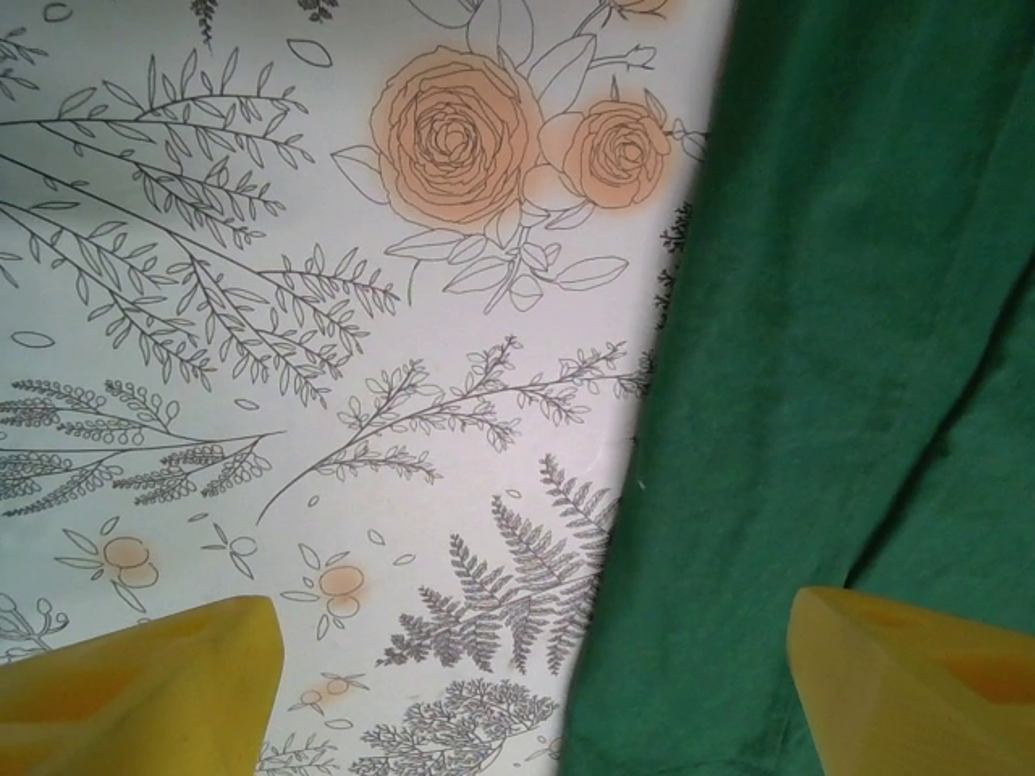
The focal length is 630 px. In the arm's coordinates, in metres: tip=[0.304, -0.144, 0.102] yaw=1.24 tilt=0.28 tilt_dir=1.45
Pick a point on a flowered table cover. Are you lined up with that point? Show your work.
Flowered table cover: at (335, 254)
Going straight down, the gripper lands at: (441, 395)
Offset right in the image ≈ -0.023 m
Offset up in the image ≈ 0.041 m
Image right, in the arm's axes = (cos(yaw), sin(yaw)) = (cos(1.24), sin(1.24)) = (0.325, 0.946)
Image up, in the arm's axes = (-sin(yaw), cos(yaw)) = (-0.946, 0.325)
Move = offset right × image right + offset up × image up = -0.023 × (0.325, 0.946) + 0.041 × (-0.946, 0.325) = (-0.046, -0.008) m
New position = tip + move = (0.304, -0.144) + (-0.046, -0.008) = (0.258, -0.152) m
Distance to move = √((-0.046)² + (-0.008)²) = 0.047 m
Lined up (within 0.02 m)? 0.047 ≥ 0.02, so no
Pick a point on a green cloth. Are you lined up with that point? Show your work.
Green cloth: at (835, 435)
Going straight down, the gripper lands at: (441, 395)
Offset right in the image ≈ 0.129 m
Offset up in the image ≈ -0.029 m
Image right, in the arm's axes = (cos(yaw), sin(yaw)) = (cos(1.24), sin(1.24)) = (0.325, 0.946)
Image up, in the arm's axes = (-sin(yaw), cos(yaw)) = (-0.946, 0.325)
Move = offset right × image right + offset up × image up = 0.129 × (0.325, 0.946) + (-0.029) × (-0.946, 0.325) = (0.069, 0.113) m
New position = tip + move = (0.304, -0.144) + (0.069, 0.113) = (0.373, -0.031) m
Distance to move = √(0.069² + 0.113²) = 0.132 m
Lined up (within 0.02 m)? 0.132 ≥ 0.02, so no
